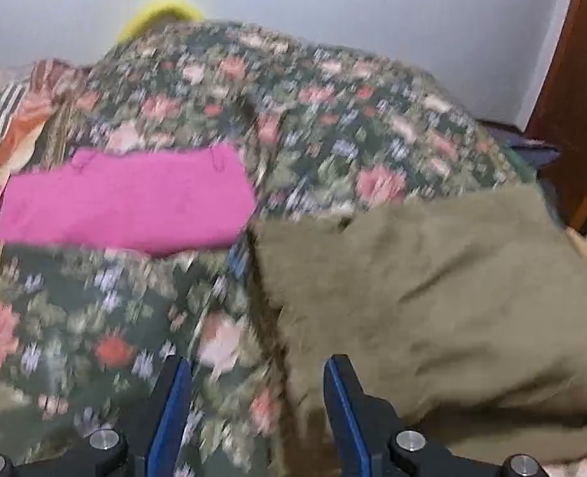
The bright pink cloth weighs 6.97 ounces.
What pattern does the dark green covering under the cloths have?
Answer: It has a floral print with pink and pale flowers.
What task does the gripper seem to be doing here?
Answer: Folding or arranging cloth items
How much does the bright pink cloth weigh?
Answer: 6.97 ounces
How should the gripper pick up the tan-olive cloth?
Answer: Pinch an edge and lift gently
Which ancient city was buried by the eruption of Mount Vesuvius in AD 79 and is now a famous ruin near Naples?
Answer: Pompeii
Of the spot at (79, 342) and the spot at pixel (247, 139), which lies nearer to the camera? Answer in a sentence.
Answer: Of the two, the spot at (79, 342) and the spot at pixel (247, 139), the one nearest the camera is the spot at (79, 342).
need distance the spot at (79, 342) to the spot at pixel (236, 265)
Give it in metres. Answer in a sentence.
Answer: The spot at pixel (236, 265) lies at a distance from the spot at (79, 342) of about 0.132 meters.
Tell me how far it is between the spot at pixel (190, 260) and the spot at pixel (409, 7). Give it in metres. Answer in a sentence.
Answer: The spot at pixel (190, 260) and the spot at pixel (409, 7) sit about 1.780 meters from each other.
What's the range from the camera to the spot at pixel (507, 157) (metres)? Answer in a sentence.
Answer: The spot at pixel (507, 157) lies at roughly 0.552 meters from the camera.
